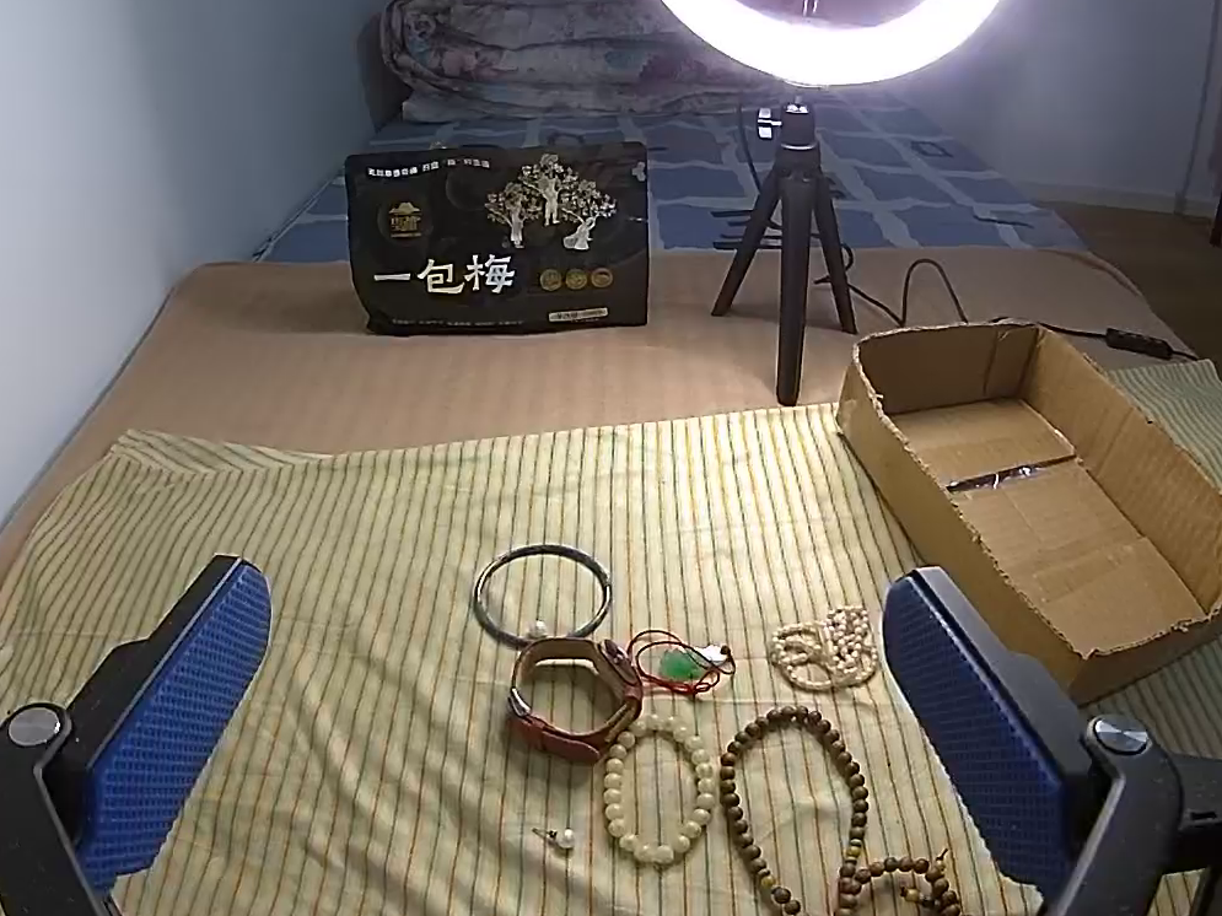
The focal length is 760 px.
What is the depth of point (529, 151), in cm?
55.0
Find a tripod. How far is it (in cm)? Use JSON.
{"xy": [795, 187], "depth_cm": 49.7}
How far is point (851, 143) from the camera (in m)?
1.098
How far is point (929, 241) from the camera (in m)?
0.759
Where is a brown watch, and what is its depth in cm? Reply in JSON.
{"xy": [611, 663], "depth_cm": 32.1}
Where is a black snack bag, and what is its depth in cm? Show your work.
Location: (459, 236)
Edge pixels: (350, 243), (648, 235)
Size in pixels = √((648 − 350)² + (243 − 235)²) = 298 px
Physical size ≈ 23.3 cm
Depth = focal length × physical size ÷ size in pixels = 760 × 23.3 ÷ 298 = 59.4 cm
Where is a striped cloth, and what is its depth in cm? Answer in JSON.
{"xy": [358, 873], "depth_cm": 24.7}
